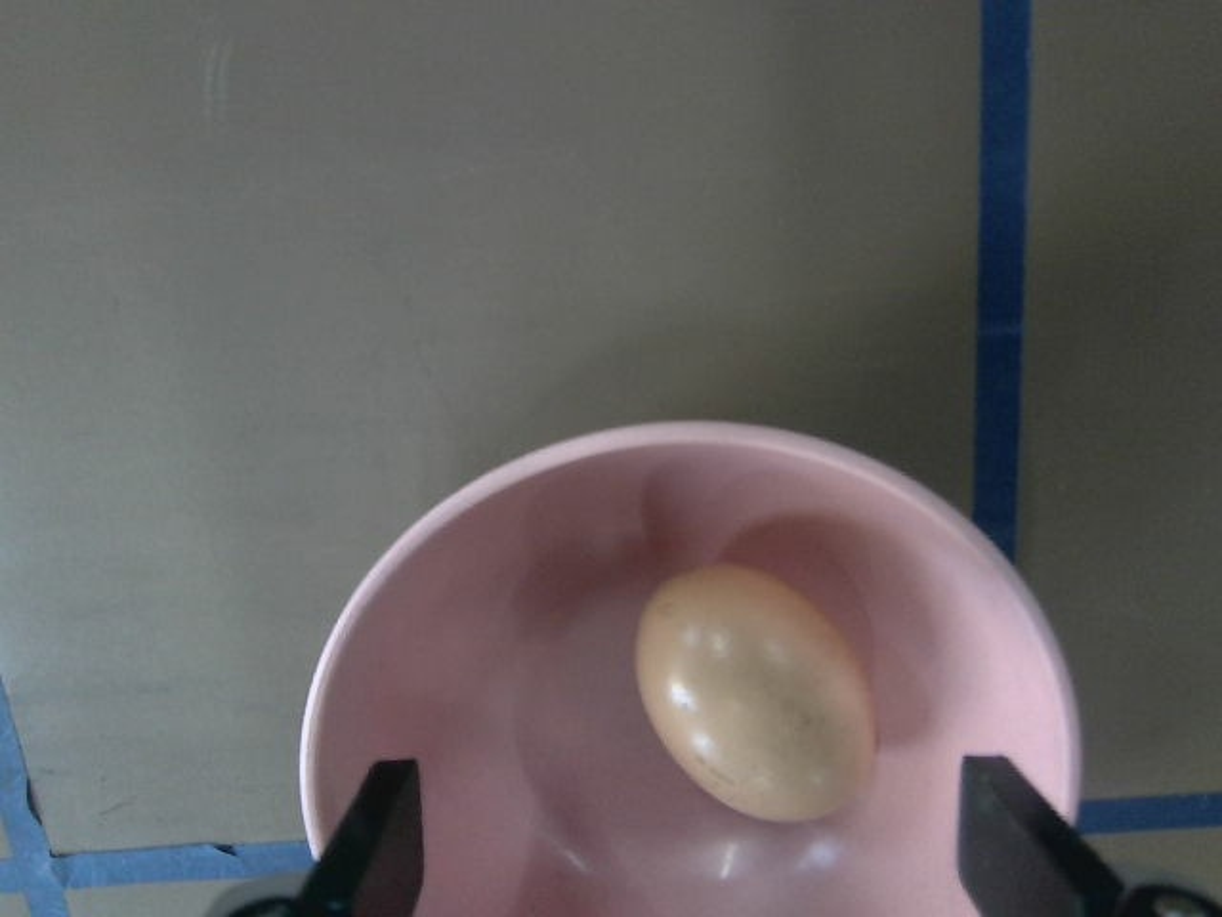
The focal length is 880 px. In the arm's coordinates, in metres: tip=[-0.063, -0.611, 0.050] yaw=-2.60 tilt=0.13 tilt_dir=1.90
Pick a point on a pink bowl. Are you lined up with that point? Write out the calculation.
Pink bowl: pixel (478, 658)
Going straight down, the gripper lands at: (681, 741)
Offset right in the image ≈ -0.042 m
Offset up in the image ≈ 0.009 m
Image right, in the arm's axes = (cos(yaw), sin(yaw)) = (cos(-2.60), sin(-2.60)) = (-0.857, -0.516)
Image up, in the arm's axes = (-sin(yaw), cos(yaw)) = (0.516, -0.857)
Move = offset right * image right + offset up * image up = -0.042 * (-0.857, -0.516) + 0.009 * (0.516, -0.857) = (0.041, 0.014) m
Goal = tip + move = (-0.063, -0.611) + (0.041, 0.014) = (-0.022, -0.597) m
Length of the move = sqrt(0.041^2 + 0.014^2) = 0.043 m
Lined up (within 0.02 m)? 0.043 >= 0.02, so no
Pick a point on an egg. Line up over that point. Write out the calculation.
Egg: pixel (753, 682)
Going straight down, the gripper lands at: (681, 741)
Offset right in the image ≈ 0.014 m
Offset up in the image ≈ 0.011 m
Image right, in the arm's axes = (cos(yaw), sin(yaw)) = (cos(-2.60), sin(-2.60)) = (-0.857, -0.516)
Image up, in the arm's axes = (-sin(yaw), cos(yaw)) = (0.516, -0.857)
Move = offset right * image right + offset up * image up = 0.014 * (-0.857, -0.516) + 0.011 * (0.516, -0.857) = (-0.006, -0.017) m
Goal = tip + move = (-0.063, -0.611) + (-0.006, -0.017) = (-0.069, -0.628) m
Length of the move = sqrt((-0.006)^2 + (-0.017)^2) = 0.018 m
Lined up already (within 0.02 m)? 0.018 < 0.02, so yes
